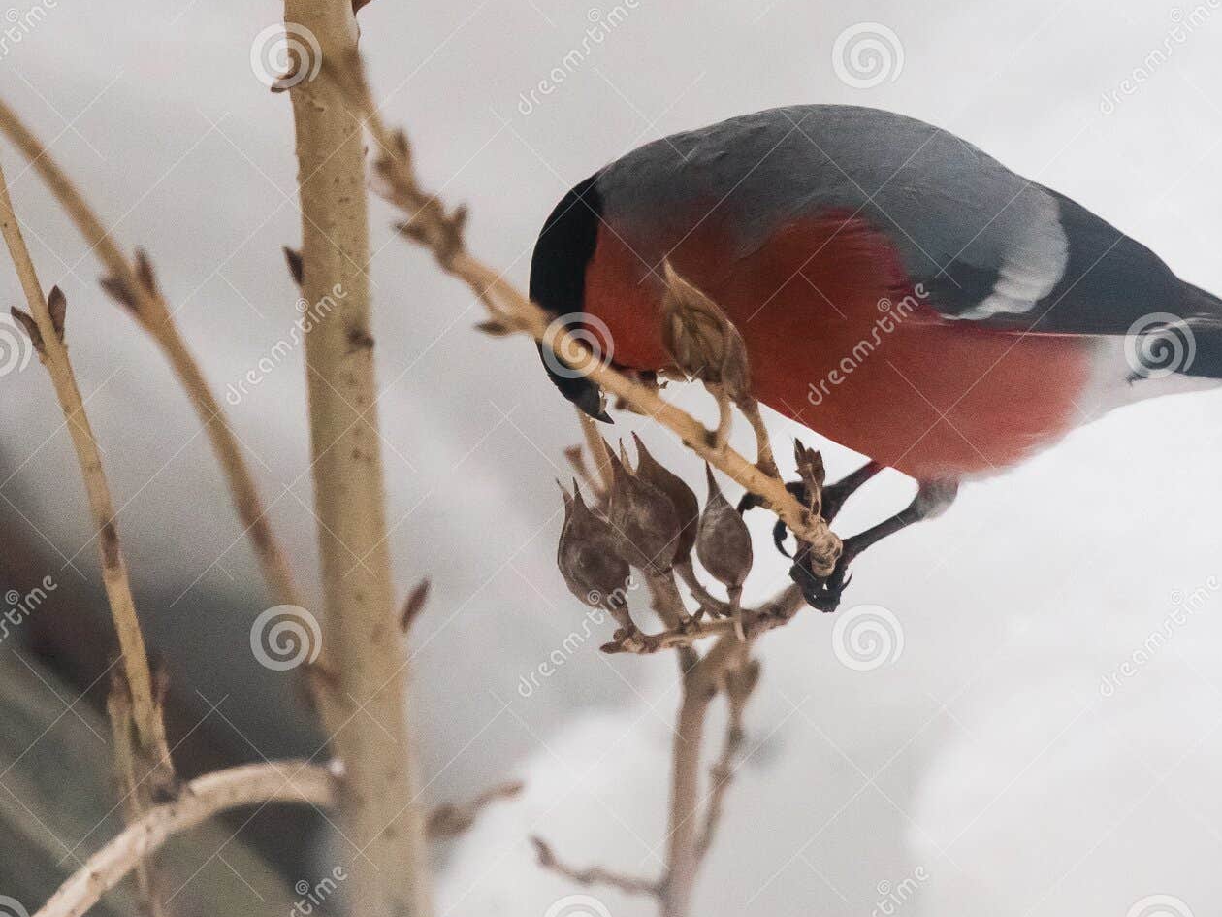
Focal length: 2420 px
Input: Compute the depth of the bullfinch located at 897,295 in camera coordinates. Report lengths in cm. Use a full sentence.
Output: The distance from the camera to the bullfinch located at 897,295 is 39.4 centimetres.
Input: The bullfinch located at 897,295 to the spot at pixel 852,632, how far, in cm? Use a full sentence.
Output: Measured in 3D, the distance from the bullfinch located at 897,295 to the spot at pixel 852,632 is 5.9 centimetres.
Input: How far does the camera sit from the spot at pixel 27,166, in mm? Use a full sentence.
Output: From where the picture was taken, the spot at pixel 27,166 is about 411 millimetres away.
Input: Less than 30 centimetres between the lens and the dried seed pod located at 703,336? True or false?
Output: False.
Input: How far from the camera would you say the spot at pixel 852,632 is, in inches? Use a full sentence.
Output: Along the camera's viewing axis, the spot at pixel 852,632 is 16.0 inches out.
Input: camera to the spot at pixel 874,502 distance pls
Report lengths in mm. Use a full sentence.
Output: The camera is separated from the spot at pixel 874,502 by 404 millimetres.
